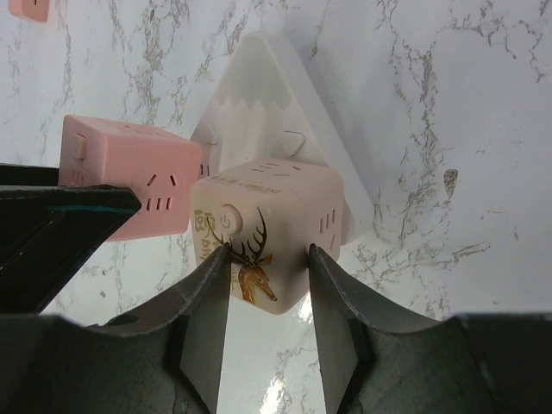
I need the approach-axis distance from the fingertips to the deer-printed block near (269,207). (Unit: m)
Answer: About 0.005 meters.
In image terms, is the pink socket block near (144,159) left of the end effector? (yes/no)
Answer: Yes.
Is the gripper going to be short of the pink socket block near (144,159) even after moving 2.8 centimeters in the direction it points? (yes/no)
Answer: Yes.
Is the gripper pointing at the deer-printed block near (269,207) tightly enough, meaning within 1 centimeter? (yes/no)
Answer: No.
